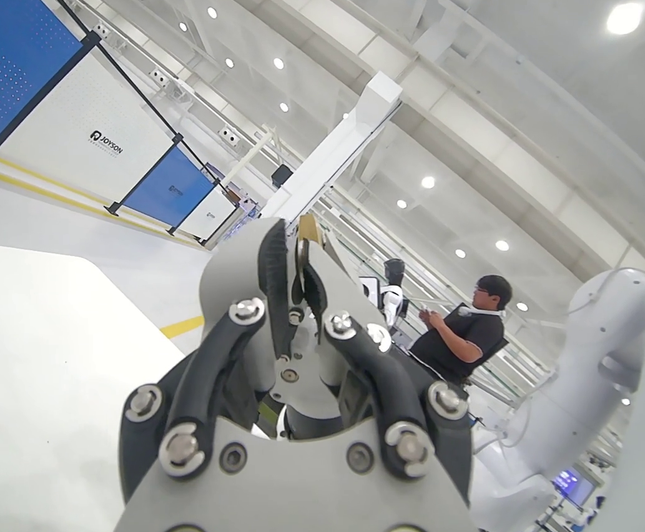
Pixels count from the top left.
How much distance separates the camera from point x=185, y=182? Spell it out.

Three hundred eighty-six centimetres

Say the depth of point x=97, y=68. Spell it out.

One hundred ninety-two centimetres

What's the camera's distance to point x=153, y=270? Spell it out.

Two hundred seventy-five centimetres

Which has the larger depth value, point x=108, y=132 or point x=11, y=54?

Point x=108, y=132

